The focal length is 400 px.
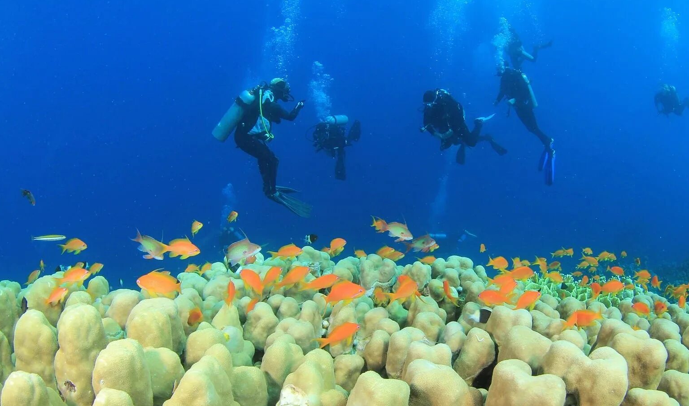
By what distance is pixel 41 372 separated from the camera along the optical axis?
2105 millimetres

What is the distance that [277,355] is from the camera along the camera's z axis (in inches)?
85.4

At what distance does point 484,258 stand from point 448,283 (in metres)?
31.1

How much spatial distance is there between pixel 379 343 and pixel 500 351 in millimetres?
716

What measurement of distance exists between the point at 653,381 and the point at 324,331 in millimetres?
2156

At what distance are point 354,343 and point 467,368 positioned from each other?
894mm

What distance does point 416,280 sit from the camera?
375 centimetres

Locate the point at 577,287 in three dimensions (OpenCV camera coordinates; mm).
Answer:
(3432, 1234, 5575)

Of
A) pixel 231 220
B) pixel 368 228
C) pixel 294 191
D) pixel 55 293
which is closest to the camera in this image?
pixel 55 293

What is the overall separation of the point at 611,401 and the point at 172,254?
17.2 feet

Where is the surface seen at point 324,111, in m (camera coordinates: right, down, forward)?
(-2.09, -10.50, 47.16)

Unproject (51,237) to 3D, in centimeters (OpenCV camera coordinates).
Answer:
(-419, 51, 613)

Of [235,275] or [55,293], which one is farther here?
[235,275]

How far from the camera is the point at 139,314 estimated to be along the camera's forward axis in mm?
2137

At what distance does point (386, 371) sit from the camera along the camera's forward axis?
93.7 inches

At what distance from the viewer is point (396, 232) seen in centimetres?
618

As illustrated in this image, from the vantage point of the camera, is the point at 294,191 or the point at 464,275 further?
the point at 294,191

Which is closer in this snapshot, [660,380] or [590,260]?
[660,380]

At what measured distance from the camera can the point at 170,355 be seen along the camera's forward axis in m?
2.00

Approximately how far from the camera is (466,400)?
172cm

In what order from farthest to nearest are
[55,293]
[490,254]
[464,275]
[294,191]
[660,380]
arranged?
[490,254] > [294,191] > [464,275] > [55,293] > [660,380]

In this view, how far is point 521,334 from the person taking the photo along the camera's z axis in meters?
2.05

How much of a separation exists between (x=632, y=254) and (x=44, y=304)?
39.7m
